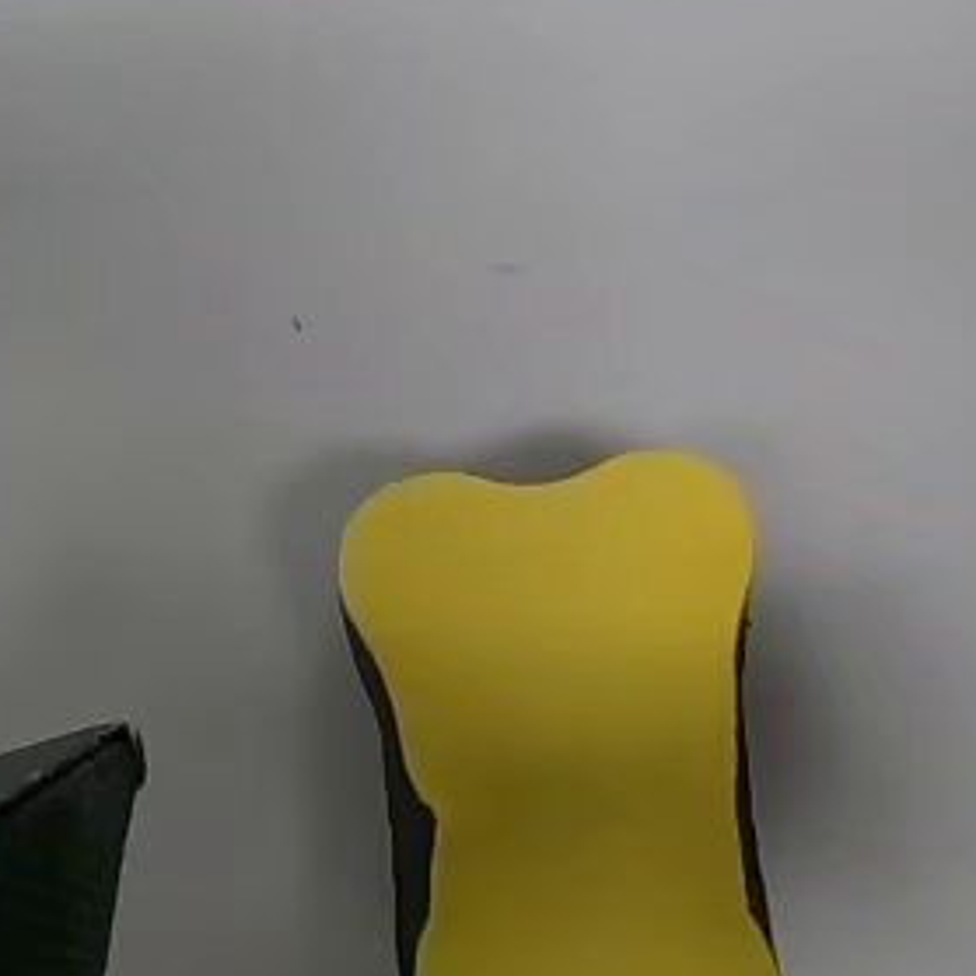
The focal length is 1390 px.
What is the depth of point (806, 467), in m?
0.139
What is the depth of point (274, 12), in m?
0.148
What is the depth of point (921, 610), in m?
0.137
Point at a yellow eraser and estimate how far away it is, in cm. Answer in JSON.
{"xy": [582, 865], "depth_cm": 11.3}
